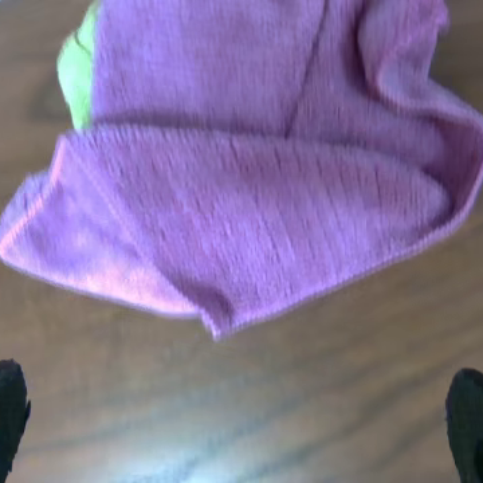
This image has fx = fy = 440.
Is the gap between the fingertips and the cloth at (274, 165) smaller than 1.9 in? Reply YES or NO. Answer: NO.
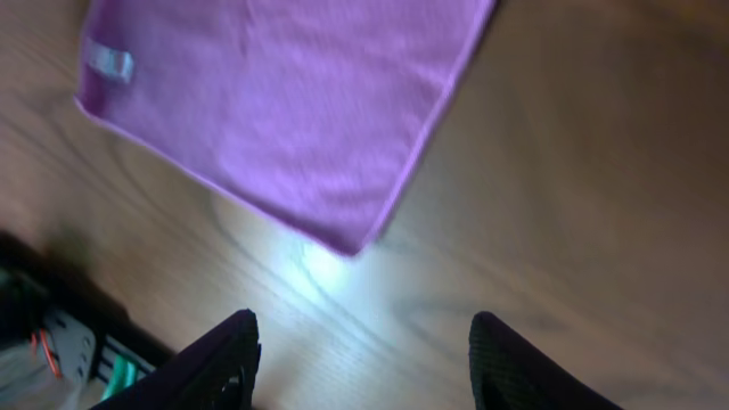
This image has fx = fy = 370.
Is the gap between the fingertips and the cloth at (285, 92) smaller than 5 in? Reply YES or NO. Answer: NO.
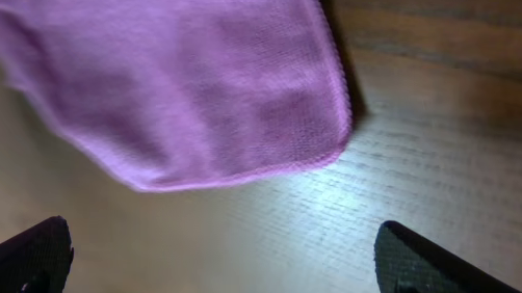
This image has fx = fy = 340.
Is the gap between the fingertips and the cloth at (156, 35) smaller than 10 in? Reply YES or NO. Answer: YES.
